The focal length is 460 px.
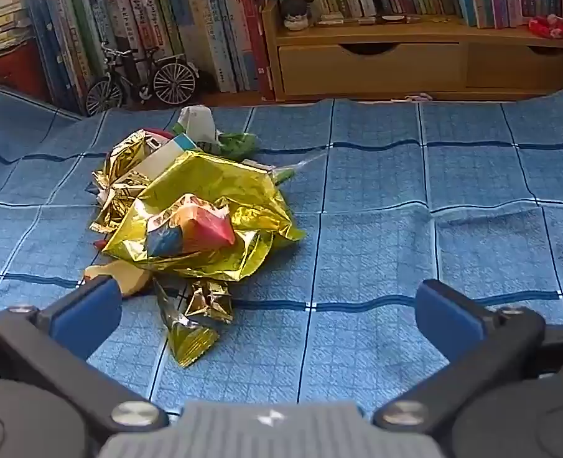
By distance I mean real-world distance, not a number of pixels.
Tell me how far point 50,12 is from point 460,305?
2.177 ft

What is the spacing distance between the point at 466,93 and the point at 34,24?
0.615m

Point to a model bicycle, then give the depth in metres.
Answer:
(144, 84), 0.637 metres

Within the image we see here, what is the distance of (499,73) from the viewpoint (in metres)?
0.529

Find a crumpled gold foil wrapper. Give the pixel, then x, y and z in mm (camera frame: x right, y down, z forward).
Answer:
(209, 208), at (-59, -16, 378)

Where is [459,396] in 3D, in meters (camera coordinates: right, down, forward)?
(0.027, 0.026, 0.065)

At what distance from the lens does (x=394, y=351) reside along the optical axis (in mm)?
320

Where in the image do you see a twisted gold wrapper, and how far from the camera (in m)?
[191, 339], 0.344 m

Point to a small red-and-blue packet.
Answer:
[191,236]

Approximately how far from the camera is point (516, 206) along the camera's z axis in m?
0.390

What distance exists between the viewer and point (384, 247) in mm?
388

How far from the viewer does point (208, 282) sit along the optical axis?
360 mm

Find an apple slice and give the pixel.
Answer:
(119,274)

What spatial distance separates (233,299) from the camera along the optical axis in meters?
0.382

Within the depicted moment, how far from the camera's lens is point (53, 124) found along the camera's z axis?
2.069ft

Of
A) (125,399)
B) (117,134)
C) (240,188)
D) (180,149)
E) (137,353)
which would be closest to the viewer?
(125,399)

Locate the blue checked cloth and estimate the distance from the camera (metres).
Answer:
(496, 221), 0.389 metres

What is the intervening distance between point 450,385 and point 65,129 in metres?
0.652

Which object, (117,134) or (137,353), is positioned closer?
(137,353)

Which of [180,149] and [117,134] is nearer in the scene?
[180,149]

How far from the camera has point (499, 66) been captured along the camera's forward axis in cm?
52.3

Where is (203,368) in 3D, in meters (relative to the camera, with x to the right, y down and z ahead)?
(-0.058, 0.106, 0.339)
